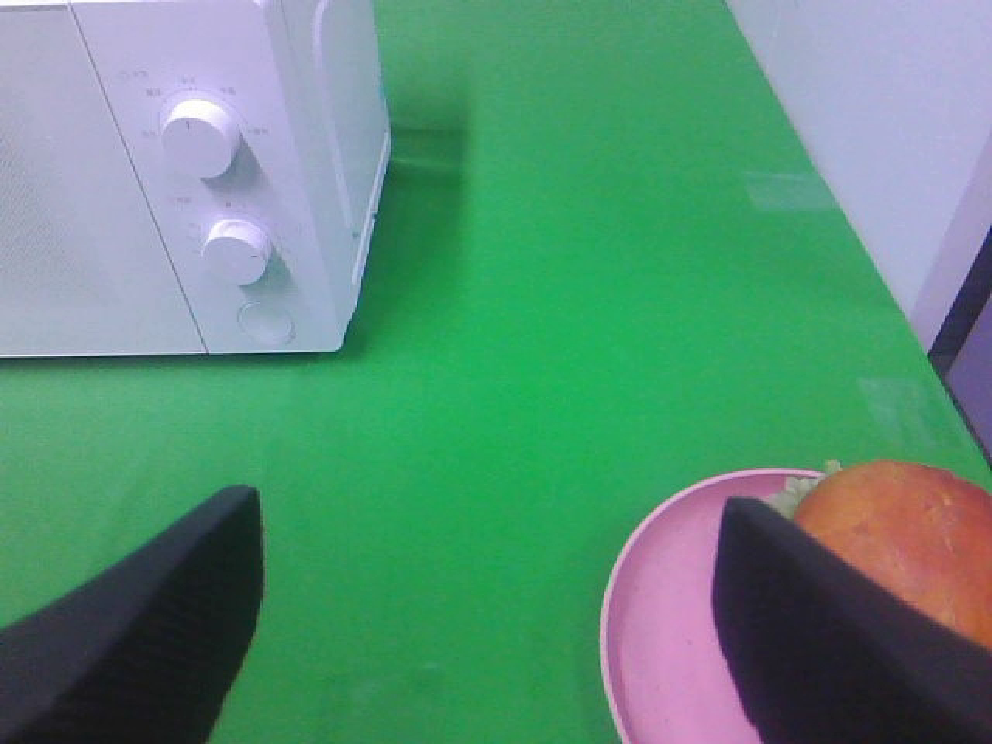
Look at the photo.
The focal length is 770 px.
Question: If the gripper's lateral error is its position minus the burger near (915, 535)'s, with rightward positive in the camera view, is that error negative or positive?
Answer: negative

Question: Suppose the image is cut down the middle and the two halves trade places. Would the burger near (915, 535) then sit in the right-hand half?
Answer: no

